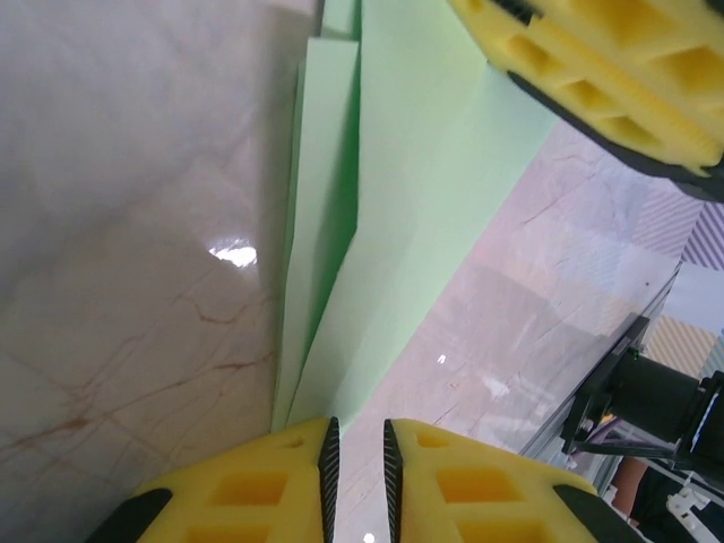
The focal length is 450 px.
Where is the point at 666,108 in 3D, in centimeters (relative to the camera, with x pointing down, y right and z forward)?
(-2.4, 4.6, 6.5)

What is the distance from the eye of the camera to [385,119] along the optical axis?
2.88 inches

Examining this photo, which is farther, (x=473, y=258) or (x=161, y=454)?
(x=473, y=258)

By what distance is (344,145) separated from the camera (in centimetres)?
6.9

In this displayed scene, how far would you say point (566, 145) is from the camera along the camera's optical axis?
5.38 inches

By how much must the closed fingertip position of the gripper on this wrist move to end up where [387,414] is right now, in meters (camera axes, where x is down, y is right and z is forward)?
(0.001, 0.007, 0.022)

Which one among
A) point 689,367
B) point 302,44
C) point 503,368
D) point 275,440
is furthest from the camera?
point 689,367

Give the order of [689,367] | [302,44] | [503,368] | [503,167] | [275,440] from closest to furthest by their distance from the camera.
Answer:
[302,44] < [275,440] < [503,167] < [503,368] < [689,367]

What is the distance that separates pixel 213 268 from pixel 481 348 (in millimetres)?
111

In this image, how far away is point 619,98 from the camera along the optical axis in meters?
0.069

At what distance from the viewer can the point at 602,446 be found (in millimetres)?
385

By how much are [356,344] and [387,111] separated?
0.046m

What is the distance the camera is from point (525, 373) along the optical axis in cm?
20.5

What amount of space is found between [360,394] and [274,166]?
5.9 cm

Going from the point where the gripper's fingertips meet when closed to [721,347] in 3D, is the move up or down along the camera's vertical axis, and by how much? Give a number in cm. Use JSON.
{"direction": "down", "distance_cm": 7.0}

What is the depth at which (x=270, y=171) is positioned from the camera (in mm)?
61

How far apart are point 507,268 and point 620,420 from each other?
36.4 cm

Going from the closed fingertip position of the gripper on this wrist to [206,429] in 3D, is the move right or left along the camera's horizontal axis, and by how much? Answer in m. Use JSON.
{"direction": "left", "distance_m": 0.024}

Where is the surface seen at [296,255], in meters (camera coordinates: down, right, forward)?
(-0.003, -0.009, 0.070)

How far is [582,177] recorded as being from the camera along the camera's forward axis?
0.159m

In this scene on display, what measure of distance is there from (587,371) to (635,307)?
119mm

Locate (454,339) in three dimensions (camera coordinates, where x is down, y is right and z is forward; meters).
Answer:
(0.019, 0.029, 0.129)

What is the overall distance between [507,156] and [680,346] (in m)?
0.710

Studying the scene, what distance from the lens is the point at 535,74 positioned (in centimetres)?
8.0

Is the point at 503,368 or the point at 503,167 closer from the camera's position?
the point at 503,167

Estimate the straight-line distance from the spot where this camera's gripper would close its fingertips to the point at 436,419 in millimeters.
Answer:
56
